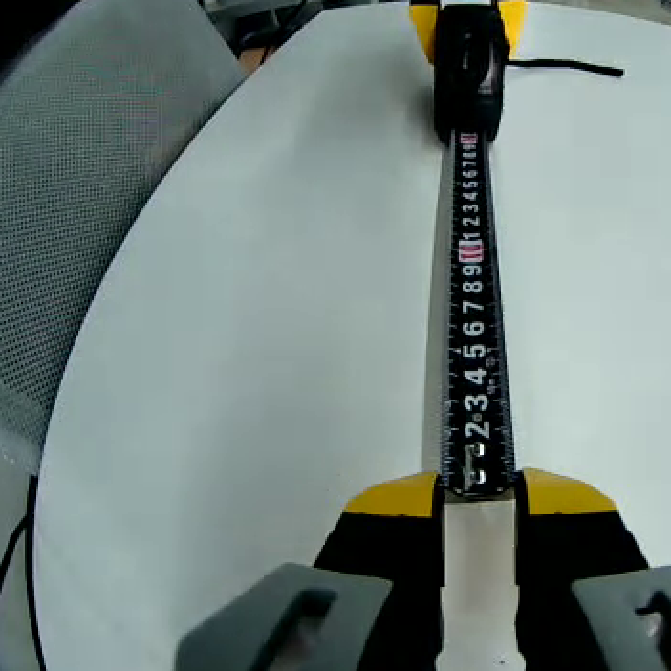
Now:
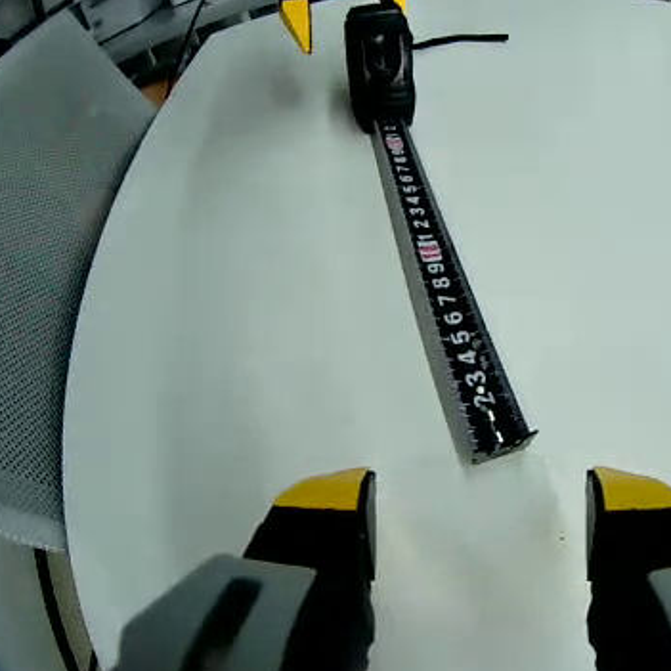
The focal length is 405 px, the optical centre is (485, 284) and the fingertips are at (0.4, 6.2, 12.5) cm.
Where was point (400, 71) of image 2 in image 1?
[487, 77]
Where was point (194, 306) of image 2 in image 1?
[222, 285]
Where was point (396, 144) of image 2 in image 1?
[469, 141]
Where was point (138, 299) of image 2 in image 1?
[174, 261]
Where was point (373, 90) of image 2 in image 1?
[458, 95]
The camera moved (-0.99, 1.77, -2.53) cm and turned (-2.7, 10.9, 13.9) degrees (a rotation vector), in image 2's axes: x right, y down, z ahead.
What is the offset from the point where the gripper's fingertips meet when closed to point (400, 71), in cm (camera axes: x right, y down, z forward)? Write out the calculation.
In image 1: (487, 77)
Lens distortion: too large to triangulate
Estimated depth ≈ 24.0 cm
Right of the camera ≈ -5.6 cm
Down from the camera ≈ -14.2 cm
From the fingertips = (right, down, depth) − fingertips = (-5.6, -14.2, 24.0) − (0.4, 6.2, 12.5) = (-6.0, -20.4, 11.5) cm
Between the fingers? no
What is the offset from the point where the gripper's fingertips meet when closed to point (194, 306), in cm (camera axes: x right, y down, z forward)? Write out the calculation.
In image 1: (222, 285)
Lens distortion: too large to triangulate
Estimated depth ≈ 17.7 cm
Right of the camera ≈ -15.6 cm
Down from the camera ≈ 1.2 cm
From the fingertips = (right, down, depth) − fingertips = (-15.6, 1.2, 17.7) − (0.4, 6.2, 12.5) = (-16.0, -5.0, 5.2) cm
Between the fingers? no
